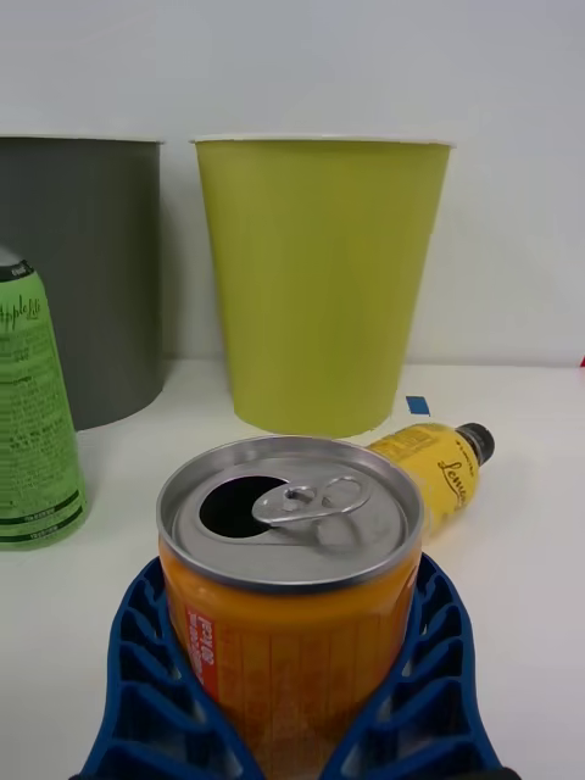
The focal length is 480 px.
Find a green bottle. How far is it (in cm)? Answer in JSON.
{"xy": [42, 483], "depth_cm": 27.3}
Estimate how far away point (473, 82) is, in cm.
42.8
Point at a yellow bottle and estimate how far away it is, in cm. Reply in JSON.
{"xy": [447, 469], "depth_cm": 28.0}
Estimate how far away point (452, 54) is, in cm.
41.8
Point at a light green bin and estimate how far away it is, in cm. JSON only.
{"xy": [317, 277], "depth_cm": 33.4}
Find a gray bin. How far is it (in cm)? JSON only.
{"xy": [92, 226], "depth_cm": 34.6}
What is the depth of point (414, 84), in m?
0.43
